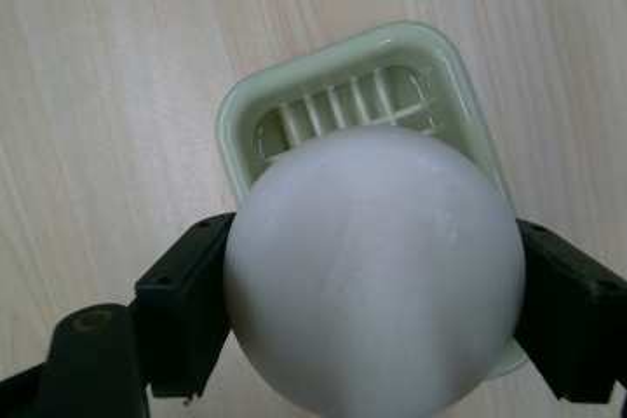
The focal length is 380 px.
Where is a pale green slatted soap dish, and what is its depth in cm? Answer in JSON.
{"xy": [387, 77], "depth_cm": 13.8}
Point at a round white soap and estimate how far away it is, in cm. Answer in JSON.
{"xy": [375, 260], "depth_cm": 6.9}
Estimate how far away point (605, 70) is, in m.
0.148
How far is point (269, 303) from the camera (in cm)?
7.3
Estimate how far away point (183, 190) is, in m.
0.159
